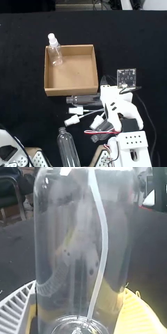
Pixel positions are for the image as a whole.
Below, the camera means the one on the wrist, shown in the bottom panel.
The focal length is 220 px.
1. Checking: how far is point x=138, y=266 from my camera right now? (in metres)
about 0.298 metres
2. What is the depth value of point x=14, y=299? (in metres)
about 0.109 metres
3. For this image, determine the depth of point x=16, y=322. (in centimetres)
about 9.4 centimetres
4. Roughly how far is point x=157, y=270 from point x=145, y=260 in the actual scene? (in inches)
about 0.9 inches
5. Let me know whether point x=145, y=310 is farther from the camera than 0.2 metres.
no
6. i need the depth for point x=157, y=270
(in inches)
about 11.4 inches
